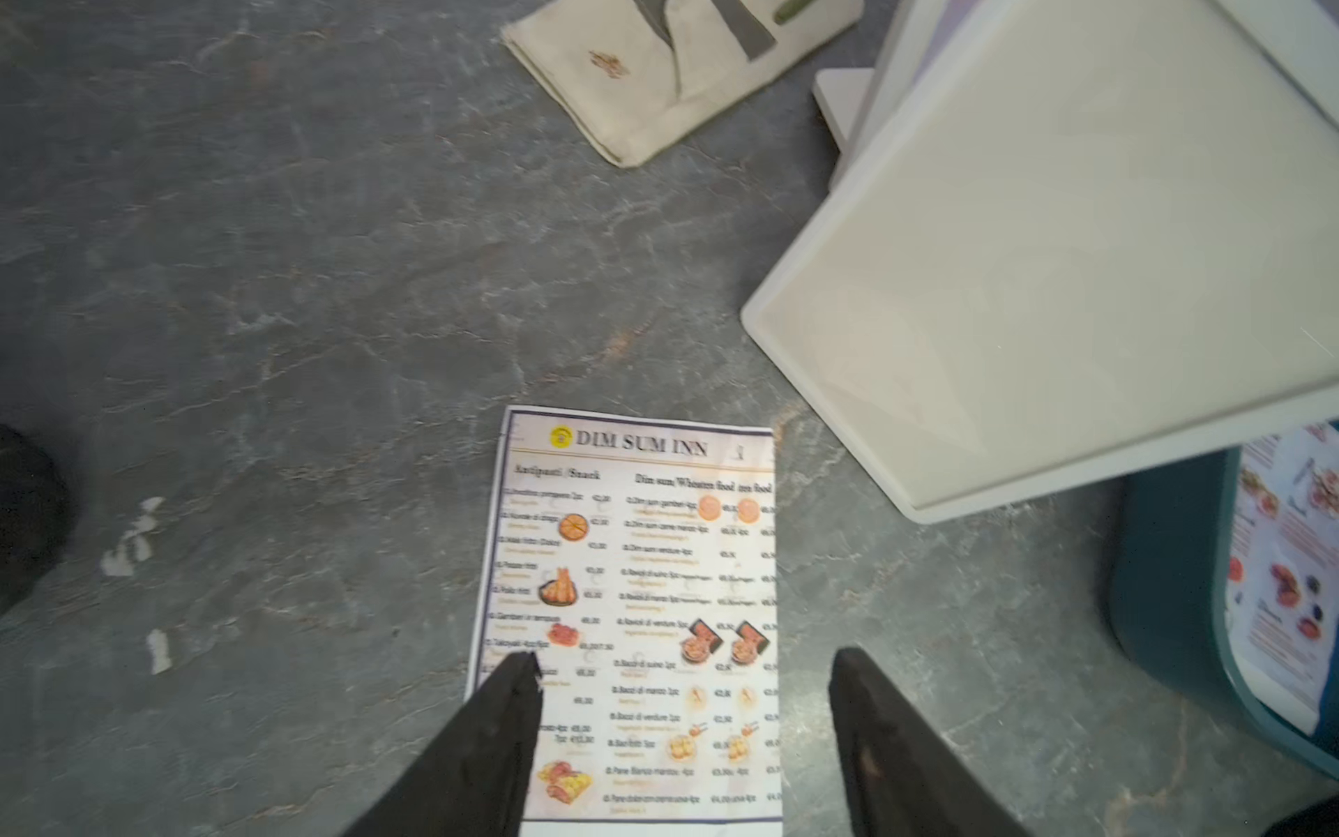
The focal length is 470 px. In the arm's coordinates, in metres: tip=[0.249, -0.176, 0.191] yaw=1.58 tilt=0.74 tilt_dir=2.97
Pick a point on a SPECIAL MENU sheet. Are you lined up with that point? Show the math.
SPECIAL MENU sheet: pixel (630, 559)
Spot straight below the gripper: (623, 592)
Error right in the picture ≈ 0.003 m
Error up in the picture ≈ 0.017 m
Picture right, in the arm's axes = (cos(yaw), sin(yaw)) = (cos(1.58), sin(1.58)) = (-0.009, 1.000)
Picture up, in the arm's axes = (-sin(yaw), cos(yaw)) = (-1.000, -0.009)
Move = error right * picture right + error up * picture up = 0.003 * (-0.009, 1.000) + 0.017 * (-1.000, -0.009) = (-0.017, 0.003) m
New position = tip + move = (0.249, -0.176) + (-0.017, 0.003) = (0.232, -0.173) m
Distance to move = sqrt((-0.017)^2 + 0.003^2) = 0.017 m
Lined up (within 0.02 m)? 0.017 < 0.02, so yes
